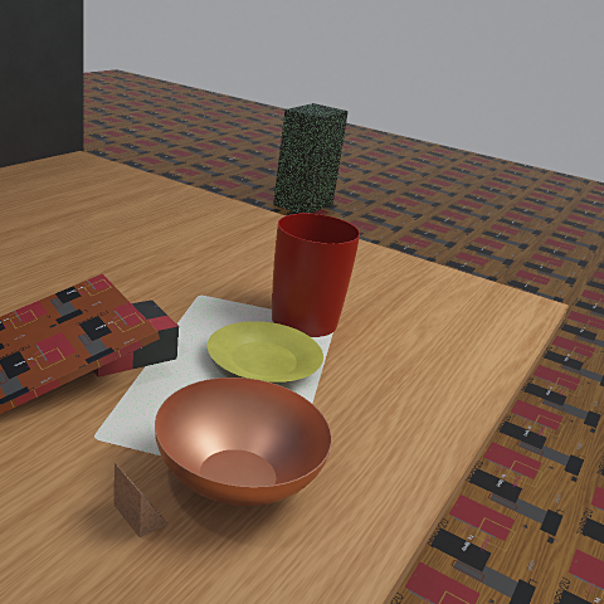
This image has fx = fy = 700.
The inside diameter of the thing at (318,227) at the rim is 4.4 inches.
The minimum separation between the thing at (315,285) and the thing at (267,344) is 0.5 inches.
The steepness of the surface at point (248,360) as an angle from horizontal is 0°.
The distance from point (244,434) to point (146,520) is 6.6 inches.
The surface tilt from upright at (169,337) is 0°.
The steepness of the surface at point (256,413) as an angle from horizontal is 50°.
